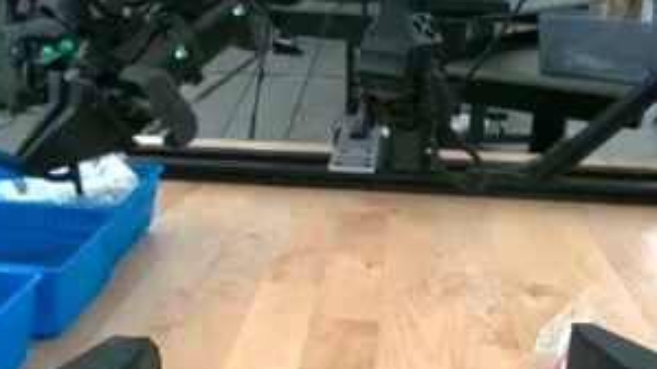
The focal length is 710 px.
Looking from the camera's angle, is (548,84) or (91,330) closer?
(91,330)

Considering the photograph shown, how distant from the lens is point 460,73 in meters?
1.139

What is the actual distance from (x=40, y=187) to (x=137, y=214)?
0.087 m

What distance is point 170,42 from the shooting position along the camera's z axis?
0.499m

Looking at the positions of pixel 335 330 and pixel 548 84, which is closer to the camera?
pixel 335 330

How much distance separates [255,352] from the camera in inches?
17.96

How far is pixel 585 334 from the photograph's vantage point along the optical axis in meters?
0.102

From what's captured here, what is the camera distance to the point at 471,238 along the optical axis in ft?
2.123

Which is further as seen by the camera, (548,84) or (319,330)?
(548,84)

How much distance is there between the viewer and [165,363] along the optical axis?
44.1cm

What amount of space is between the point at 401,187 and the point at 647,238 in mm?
241

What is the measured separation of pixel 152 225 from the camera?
2.170ft

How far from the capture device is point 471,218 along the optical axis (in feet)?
2.280

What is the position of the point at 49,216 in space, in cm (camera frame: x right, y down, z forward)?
(-21.6, 2.5, 54.0)

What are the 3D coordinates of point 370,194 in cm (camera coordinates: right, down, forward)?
(4.3, 1.1, 75.3)

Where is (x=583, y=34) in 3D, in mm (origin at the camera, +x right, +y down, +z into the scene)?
(356, -210, 1026)

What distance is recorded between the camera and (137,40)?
48.8 cm

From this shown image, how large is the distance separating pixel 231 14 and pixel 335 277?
0.216 meters

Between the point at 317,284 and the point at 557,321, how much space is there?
0.178 metres

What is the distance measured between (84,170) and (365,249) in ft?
0.821

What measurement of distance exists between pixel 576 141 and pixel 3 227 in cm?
54.6
